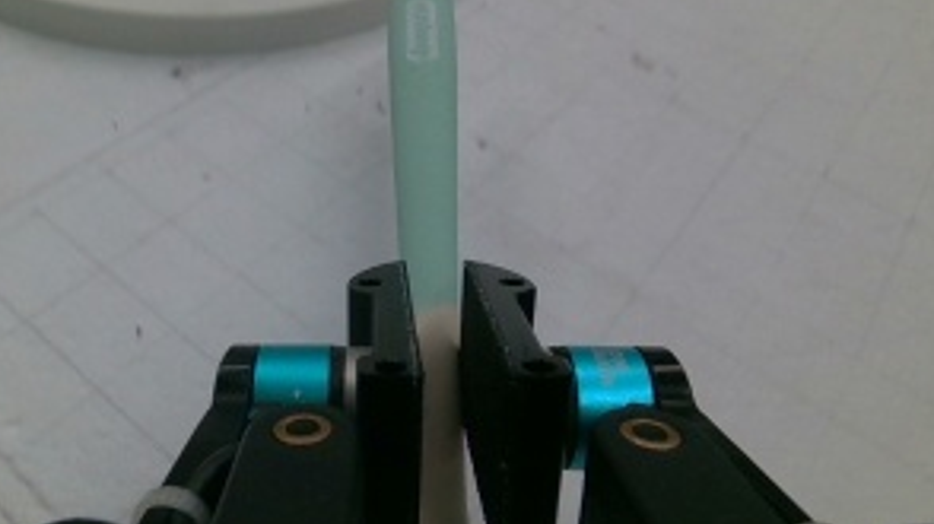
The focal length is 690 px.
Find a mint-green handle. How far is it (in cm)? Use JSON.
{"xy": [420, 39], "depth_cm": 14.3}
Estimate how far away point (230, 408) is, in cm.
8.2
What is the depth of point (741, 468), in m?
0.069
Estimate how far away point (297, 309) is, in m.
0.151
